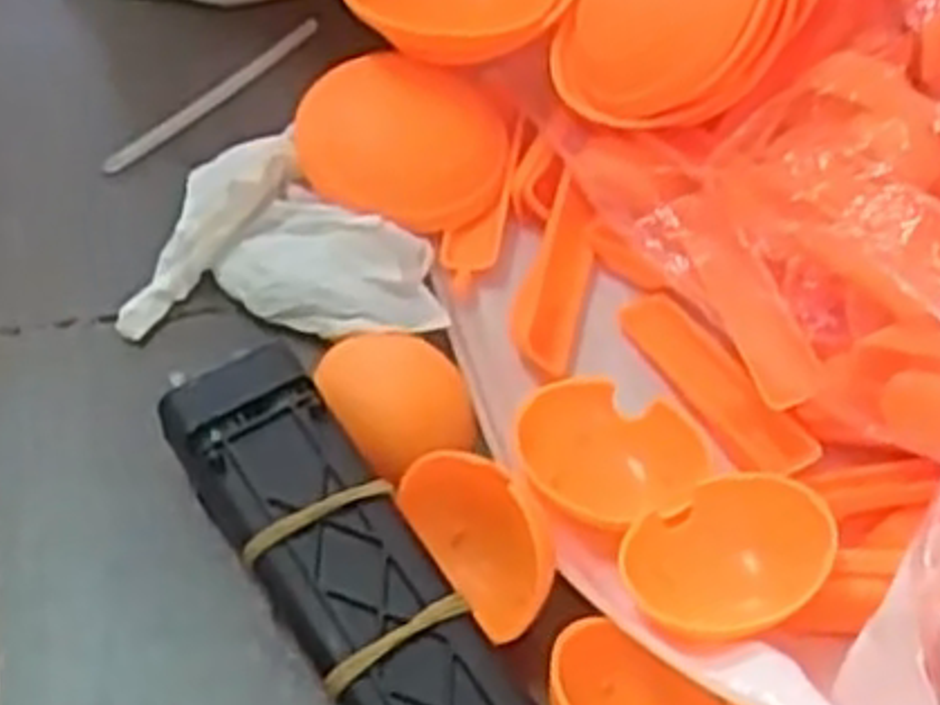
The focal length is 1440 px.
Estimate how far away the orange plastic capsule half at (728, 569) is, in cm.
28.9
